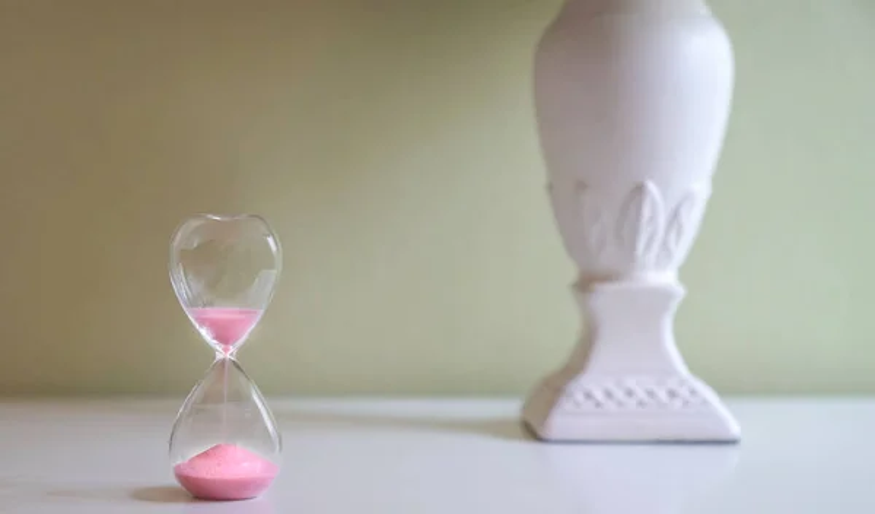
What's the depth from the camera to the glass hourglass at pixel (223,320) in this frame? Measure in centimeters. The camera is 75.3 cm from the glass hourglass at pixel (223,320).
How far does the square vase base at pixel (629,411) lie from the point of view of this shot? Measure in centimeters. Its depth is about 90.0 cm.
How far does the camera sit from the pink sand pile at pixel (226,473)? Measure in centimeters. It's about 75.0 cm away.
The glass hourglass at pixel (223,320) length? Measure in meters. It measures roughly 0.150 m.
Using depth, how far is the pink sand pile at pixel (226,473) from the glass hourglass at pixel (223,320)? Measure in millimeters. Best guess: 81 mm.
